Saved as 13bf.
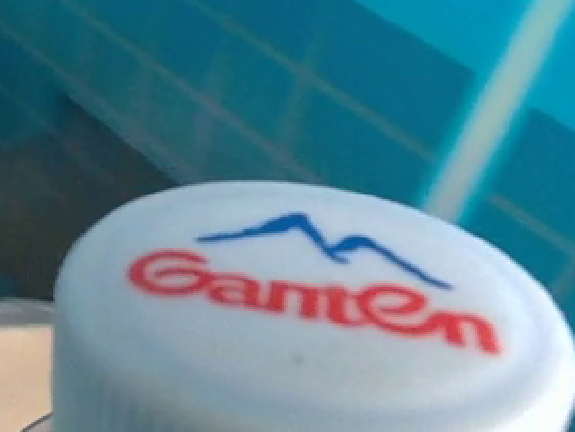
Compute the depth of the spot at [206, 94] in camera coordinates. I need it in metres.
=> approx. 0.298 metres
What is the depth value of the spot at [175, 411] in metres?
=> approx. 0.049 metres
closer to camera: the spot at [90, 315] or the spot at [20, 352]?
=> the spot at [90, 315]
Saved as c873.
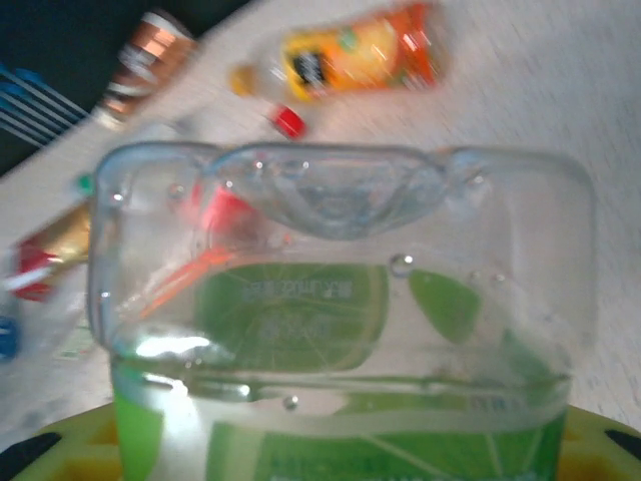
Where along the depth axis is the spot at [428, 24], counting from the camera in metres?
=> approx. 0.275 metres
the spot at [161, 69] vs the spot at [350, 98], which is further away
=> the spot at [161, 69]
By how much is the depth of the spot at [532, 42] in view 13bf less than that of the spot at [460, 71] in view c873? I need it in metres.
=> 0.106 metres
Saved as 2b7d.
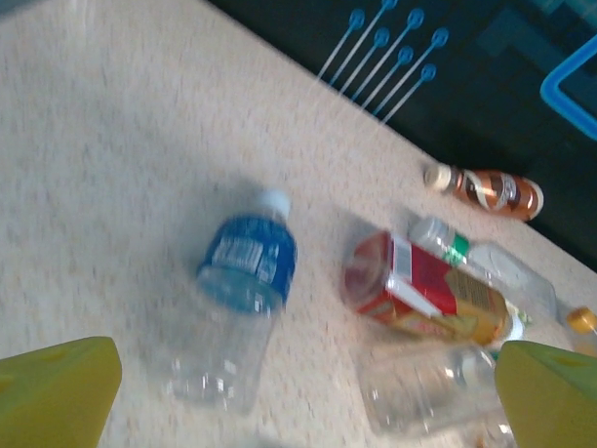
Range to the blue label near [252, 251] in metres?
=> approx. 0.244 metres
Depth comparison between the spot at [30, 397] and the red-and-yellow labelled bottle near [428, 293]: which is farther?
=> the red-and-yellow labelled bottle near [428, 293]
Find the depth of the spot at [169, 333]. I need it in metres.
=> approx. 0.256 metres
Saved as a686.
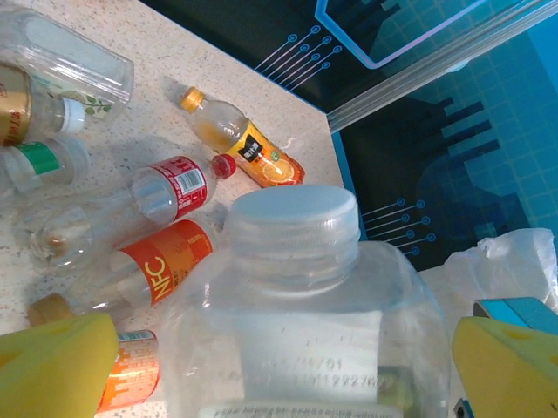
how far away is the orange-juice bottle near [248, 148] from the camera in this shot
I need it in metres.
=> approx. 0.456 metres
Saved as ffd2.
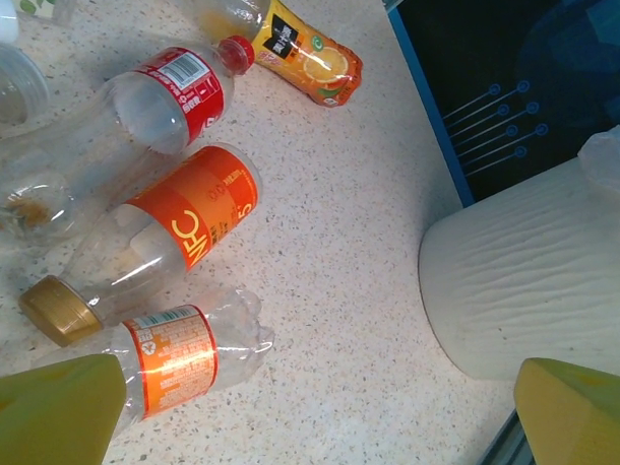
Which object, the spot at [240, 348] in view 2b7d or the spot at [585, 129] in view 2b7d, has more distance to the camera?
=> the spot at [585, 129] in view 2b7d
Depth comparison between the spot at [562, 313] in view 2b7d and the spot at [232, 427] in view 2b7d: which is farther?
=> the spot at [562, 313] in view 2b7d
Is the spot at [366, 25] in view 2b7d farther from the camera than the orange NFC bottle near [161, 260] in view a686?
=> yes
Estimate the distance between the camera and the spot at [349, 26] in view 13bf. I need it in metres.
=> approx. 0.248 metres
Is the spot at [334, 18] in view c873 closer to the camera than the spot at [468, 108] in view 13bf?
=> no
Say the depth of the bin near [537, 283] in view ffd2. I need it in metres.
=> approx. 0.373 metres
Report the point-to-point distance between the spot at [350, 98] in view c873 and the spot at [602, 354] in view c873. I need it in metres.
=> approx. 0.278 metres
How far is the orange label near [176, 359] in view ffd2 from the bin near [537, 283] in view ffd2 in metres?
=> approx. 0.331 metres
